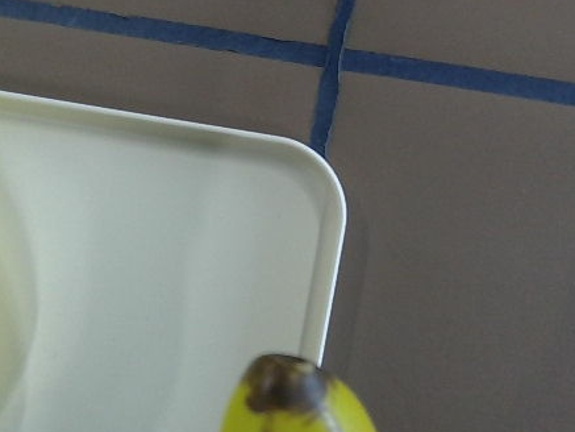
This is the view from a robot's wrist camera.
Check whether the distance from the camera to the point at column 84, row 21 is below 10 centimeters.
no
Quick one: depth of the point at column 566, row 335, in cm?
Approximately 27.9 centimeters.
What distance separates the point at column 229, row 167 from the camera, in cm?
Looks like 28.2 centimeters.
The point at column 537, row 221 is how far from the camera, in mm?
Approximately 278 millimeters.
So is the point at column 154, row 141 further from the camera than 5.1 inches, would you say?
yes
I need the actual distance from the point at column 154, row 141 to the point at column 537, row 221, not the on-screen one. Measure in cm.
I get 17.7 centimeters.
